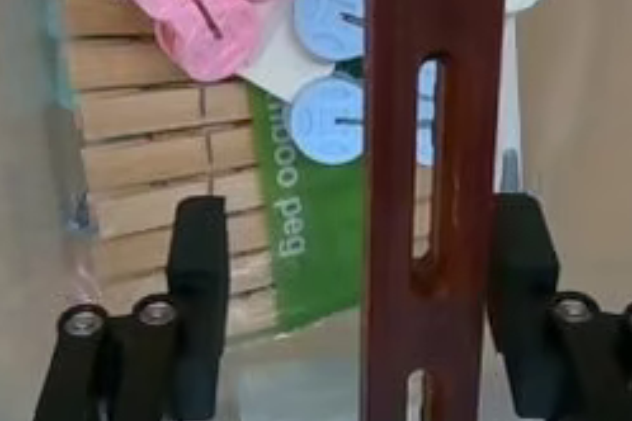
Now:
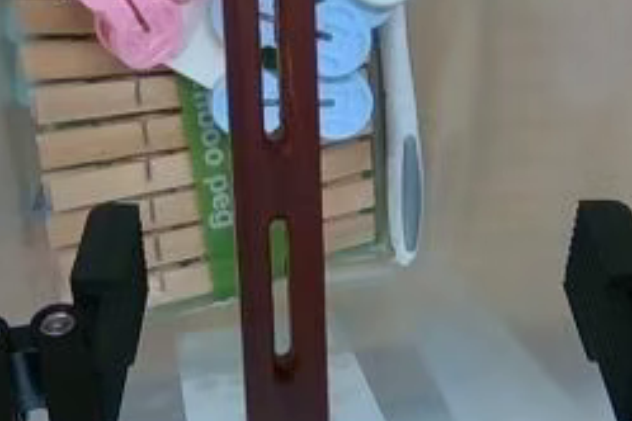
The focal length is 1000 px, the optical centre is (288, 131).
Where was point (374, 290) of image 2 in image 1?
hidden
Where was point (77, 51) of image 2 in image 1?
[131, 55]
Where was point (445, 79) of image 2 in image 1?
[551, 82]
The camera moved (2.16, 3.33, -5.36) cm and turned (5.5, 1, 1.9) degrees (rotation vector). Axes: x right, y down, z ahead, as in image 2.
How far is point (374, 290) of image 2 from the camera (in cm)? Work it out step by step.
Same point in image 1: hidden, so can't triangulate
Depth ~ 40.5 cm
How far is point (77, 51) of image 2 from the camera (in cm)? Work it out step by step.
Same point in image 1: (131, 55)
Lens distortion: small
Corrected for the turn = (131, 55) rotated by (-5.5, -1, -1.9) degrees = (113, 157)
Parallax in y = 157 - 51 = 106 px
Pixels from centre = 157 - 131 = 26 px
Depth = (focal length * move down - pixels from centre * move ahead) / parallax = (1000 * 3.33 - 26 * (-5.36)) / 106 = (3330 - (-139.36)) / 106 = 3469.36 / 106 = 32.7 cm
